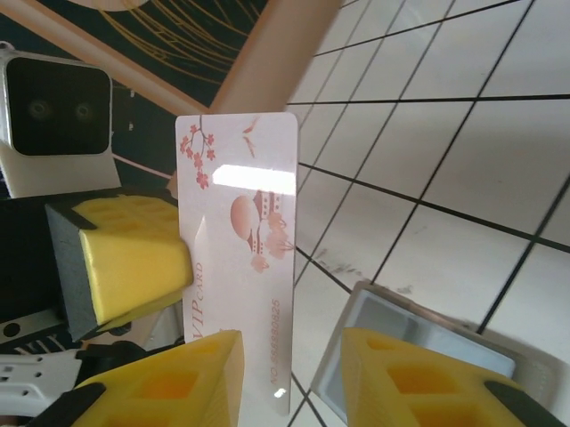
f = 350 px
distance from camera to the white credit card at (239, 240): 4.1 inches
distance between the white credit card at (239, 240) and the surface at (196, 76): 23.8 inches
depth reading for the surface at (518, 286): 8.3 inches
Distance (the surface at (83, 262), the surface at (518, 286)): 9.2 inches
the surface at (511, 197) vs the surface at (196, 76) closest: The surface at (511, 197)
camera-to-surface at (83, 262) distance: 4.8 inches
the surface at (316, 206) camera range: 16.9 inches
